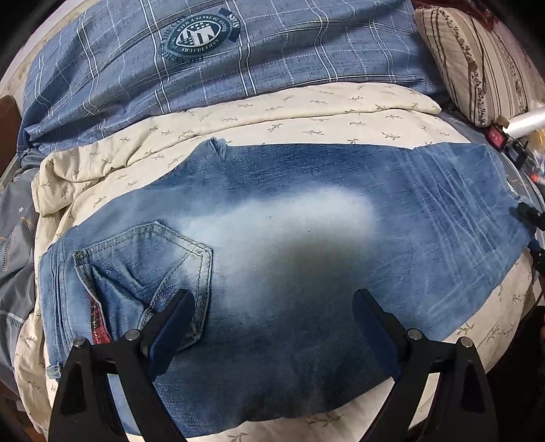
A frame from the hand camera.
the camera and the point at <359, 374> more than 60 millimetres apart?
Yes

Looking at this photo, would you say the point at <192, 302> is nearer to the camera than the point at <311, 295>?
Yes

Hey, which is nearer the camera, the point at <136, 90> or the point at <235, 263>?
The point at <235, 263>

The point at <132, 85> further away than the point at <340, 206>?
Yes

